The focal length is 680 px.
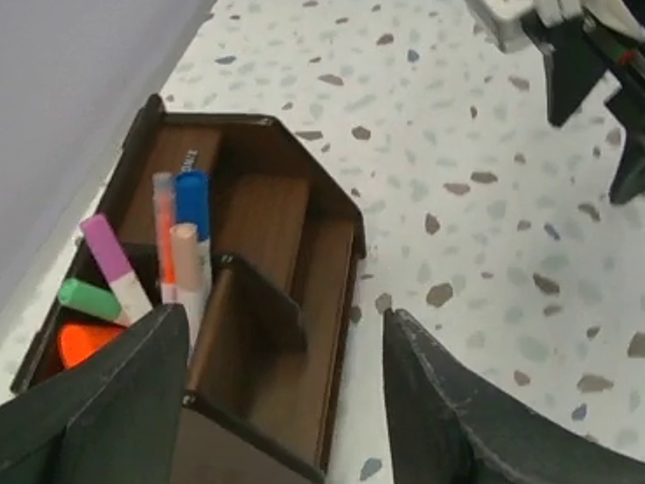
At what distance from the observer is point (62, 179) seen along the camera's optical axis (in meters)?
0.591

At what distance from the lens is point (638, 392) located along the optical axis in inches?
15.84

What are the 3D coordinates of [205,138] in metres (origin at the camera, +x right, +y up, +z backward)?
(-0.069, 0.061, -0.399)

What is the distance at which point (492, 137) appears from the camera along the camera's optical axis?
54.9 centimetres

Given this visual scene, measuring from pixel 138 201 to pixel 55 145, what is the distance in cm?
24.8

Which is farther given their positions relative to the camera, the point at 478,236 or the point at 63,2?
the point at 63,2

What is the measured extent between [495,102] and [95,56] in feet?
1.181

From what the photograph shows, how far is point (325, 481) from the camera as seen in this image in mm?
396

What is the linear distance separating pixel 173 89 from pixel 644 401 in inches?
18.75

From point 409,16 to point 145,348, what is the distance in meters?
0.615

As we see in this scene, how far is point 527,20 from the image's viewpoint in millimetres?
282

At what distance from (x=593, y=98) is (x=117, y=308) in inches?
16.84

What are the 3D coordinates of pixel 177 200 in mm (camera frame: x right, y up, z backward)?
(-66, 19, -311)

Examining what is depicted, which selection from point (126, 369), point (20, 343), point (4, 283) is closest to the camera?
point (126, 369)

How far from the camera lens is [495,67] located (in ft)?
1.980

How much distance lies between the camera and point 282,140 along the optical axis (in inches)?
16.22

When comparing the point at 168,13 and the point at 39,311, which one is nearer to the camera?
the point at 39,311

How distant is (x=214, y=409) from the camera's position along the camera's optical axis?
303 mm

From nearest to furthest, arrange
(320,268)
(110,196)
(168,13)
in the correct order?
(110,196) → (320,268) → (168,13)

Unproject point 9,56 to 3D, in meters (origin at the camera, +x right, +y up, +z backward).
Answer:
(-0.240, 0.142, -0.512)

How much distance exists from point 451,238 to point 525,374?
11.5cm

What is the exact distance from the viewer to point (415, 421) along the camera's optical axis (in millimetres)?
103

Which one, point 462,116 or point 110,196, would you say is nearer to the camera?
point 110,196
